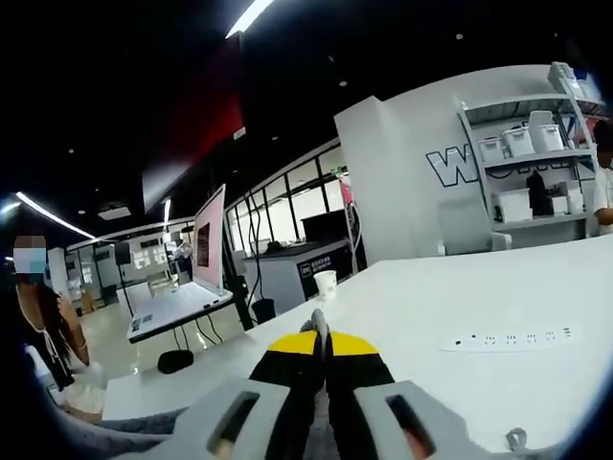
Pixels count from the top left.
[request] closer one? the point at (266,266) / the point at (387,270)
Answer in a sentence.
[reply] In this photo, of the point at (266,266) and the point at (387,270), the one closer to the camera is the point at (387,270).
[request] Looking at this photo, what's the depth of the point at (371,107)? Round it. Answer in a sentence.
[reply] From the viewpoint of this photo, the point at (371,107) is 7 feet away.
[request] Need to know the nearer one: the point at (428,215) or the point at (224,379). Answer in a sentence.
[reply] Measured from the camera, the closer of the point at (428,215) and the point at (224,379) is the point at (224,379).
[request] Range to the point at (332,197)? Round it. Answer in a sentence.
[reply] The range from the camera to the point at (332,197) is 12 feet.
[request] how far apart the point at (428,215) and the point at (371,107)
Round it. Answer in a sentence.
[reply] The distance separating the point at (428,215) and the point at (371,107) is roughly 5 feet.
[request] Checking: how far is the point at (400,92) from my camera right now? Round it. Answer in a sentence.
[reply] As far as I can tell, the point at (400,92) is 7 feet from the camera.
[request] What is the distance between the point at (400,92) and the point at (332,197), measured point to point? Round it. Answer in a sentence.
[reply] The real-world distance between the point at (400,92) and the point at (332,197) is approximately 7 feet.
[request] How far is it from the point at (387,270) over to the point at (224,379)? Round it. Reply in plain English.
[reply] Straight-line distance, the point at (387,270) to the point at (224,379): 2 feet.
